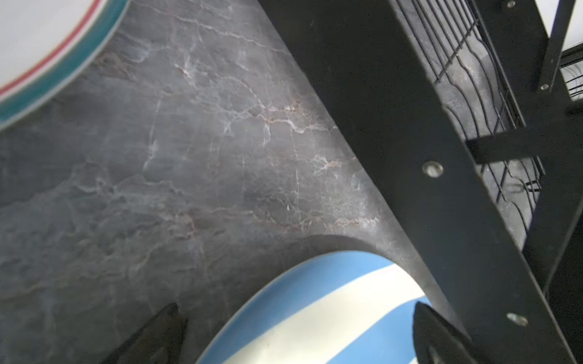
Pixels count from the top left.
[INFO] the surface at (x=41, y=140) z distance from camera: 3.4 inches
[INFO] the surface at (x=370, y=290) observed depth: 5.9 inches
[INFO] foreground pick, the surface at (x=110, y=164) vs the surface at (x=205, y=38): The surface at (x=110, y=164)
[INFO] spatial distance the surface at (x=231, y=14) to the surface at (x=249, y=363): 6.2 inches
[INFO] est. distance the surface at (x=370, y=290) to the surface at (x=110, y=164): 5.7 inches
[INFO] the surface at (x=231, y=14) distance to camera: 5.2 inches
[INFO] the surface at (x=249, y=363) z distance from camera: 4.3 inches
